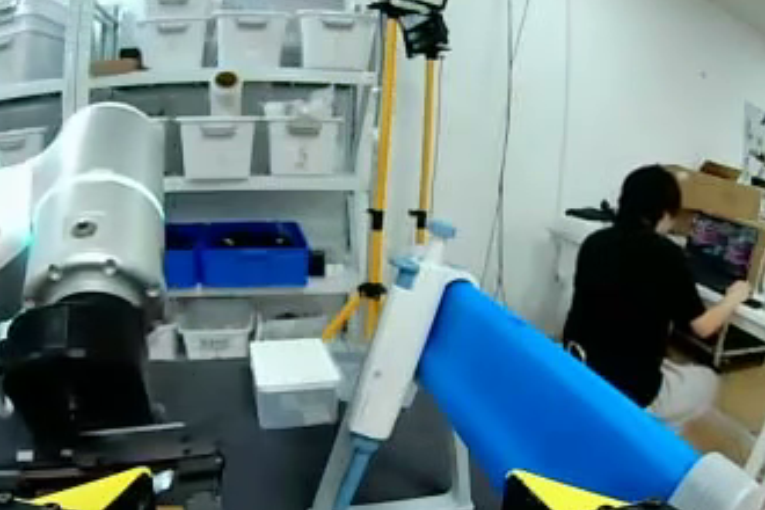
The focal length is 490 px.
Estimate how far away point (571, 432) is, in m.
0.168
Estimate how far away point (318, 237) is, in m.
2.470
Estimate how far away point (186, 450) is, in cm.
22.9
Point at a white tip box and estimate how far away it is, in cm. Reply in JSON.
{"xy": [293, 372], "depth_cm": 61.2}
